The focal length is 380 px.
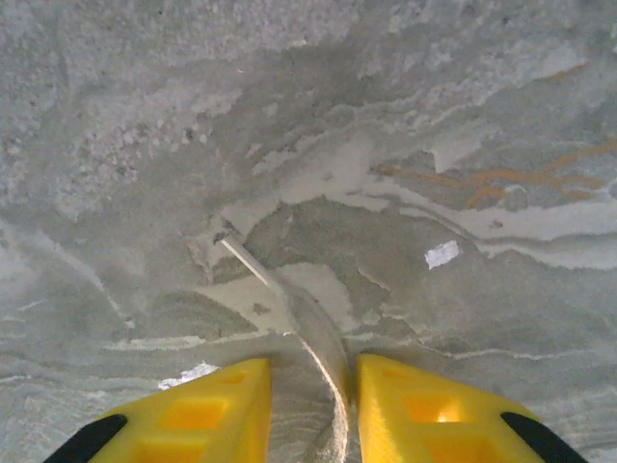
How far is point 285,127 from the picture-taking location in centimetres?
7.7

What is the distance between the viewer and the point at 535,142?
7.7cm

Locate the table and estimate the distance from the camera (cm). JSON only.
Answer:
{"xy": [464, 116], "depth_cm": 7.6}

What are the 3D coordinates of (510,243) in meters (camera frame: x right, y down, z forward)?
(0.045, 0.003, 0.085)

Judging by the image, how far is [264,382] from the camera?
84 millimetres

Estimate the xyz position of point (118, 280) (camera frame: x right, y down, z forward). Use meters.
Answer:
(-0.045, 0.011, 0.088)

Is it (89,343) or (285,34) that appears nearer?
(285,34)

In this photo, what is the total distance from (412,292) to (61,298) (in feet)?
0.276

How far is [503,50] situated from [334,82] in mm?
33

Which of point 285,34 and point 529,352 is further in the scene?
point 529,352

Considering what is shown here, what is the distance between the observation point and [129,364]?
96 millimetres

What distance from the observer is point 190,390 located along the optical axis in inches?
2.91

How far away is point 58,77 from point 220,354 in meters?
0.070

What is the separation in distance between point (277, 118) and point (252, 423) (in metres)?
0.060

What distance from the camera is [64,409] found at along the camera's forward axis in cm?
10.1

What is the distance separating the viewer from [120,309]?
9.1 centimetres

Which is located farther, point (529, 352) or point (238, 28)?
point (529, 352)

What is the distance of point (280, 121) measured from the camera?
7.6 cm
